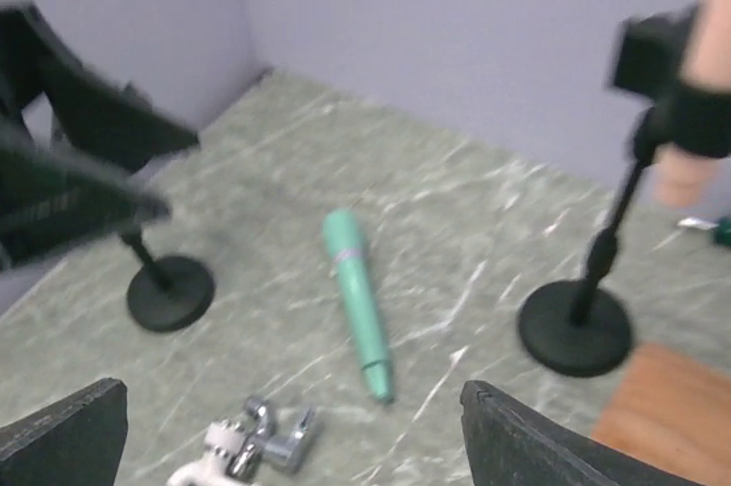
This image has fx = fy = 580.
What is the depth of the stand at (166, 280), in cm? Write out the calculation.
Actual size ≈ 10.3 cm
Edges: (130, 284), (211, 276)
Size in pixels = √((211 − 130)² + (284 − 276)²) = 81 px
Depth = focal length × actual size / size in pixels = 580 × 10.3 / 81 = 73.8 cm
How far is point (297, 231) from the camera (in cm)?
73.1
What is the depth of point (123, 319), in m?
0.71
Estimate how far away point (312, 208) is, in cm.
74.7
